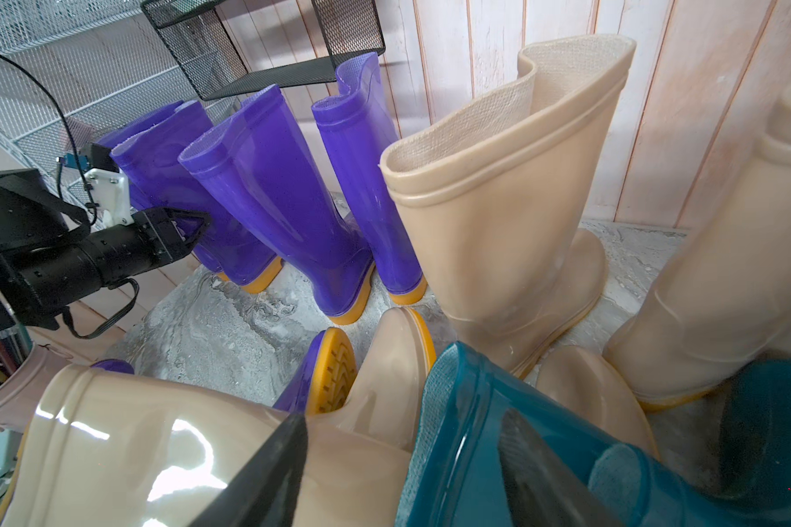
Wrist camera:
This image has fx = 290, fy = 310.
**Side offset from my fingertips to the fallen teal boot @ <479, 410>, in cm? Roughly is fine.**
Just about 3 centimeters right.

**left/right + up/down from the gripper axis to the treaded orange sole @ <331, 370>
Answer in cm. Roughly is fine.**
It's 8 centimeters left and 15 centimeters down.

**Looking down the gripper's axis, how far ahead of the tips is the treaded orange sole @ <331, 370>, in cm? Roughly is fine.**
Roughly 16 centimeters.

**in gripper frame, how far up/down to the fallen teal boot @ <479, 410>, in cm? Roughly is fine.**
You'd move 3 centimeters down.

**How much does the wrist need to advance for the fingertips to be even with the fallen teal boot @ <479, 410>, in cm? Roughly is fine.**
Roughly 3 centimeters ahead of the tips.

